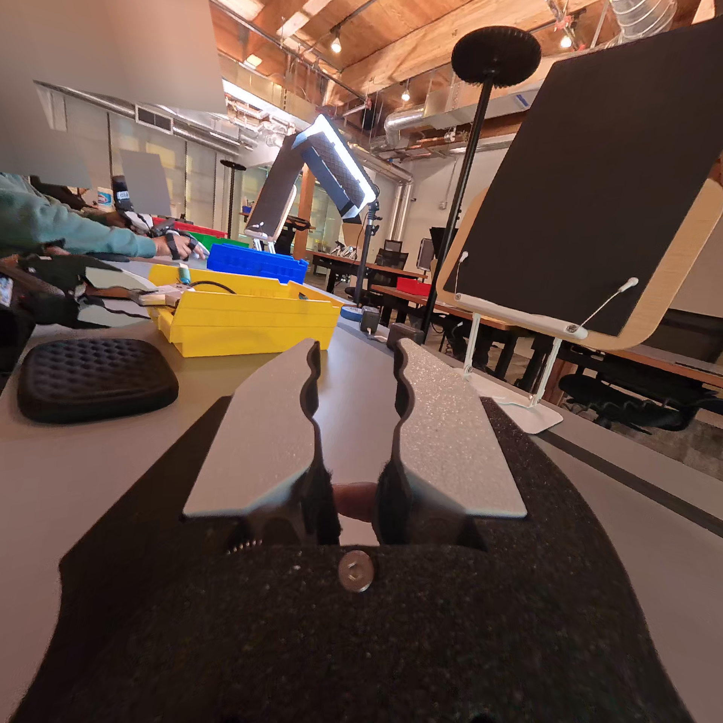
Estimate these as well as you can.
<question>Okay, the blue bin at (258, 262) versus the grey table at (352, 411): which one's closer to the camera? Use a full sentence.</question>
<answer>Checking the blue bin at (258, 262) against the grey table at (352, 411), the one with less depth is the grey table.</answer>
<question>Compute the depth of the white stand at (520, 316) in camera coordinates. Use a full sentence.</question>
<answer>The distance from the camera to the white stand at (520, 316) comes out to 476 millimetres.</answer>
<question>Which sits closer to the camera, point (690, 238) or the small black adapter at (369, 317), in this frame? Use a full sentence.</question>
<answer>Between point (690, 238) and the small black adapter at (369, 317), the one closer to the camera is point (690, 238).</answer>
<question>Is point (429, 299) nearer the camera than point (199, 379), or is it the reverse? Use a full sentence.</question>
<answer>In this photo, of point (429, 299) and point (199, 379), the one closer to the camera is point (199, 379).</answer>
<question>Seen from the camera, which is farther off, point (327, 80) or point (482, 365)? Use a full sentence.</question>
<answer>Comparing how far point (327, 80) and point (482, 365) are from the camera, the farther is point (327, 80).</answer>
